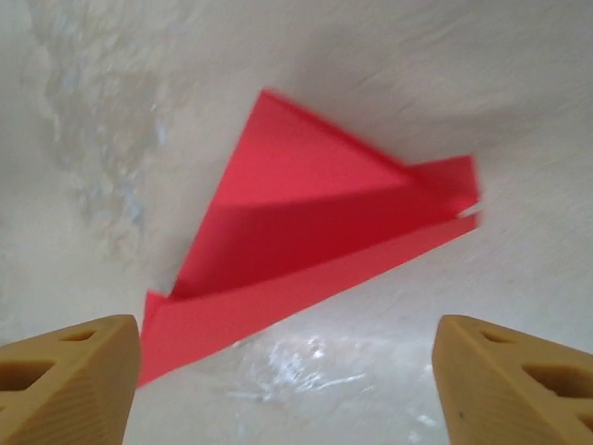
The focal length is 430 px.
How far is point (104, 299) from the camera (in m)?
0.24
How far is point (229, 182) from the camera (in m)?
0.18
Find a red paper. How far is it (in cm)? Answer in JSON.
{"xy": [315, 212], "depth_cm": 17.0}
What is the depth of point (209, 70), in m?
0.18
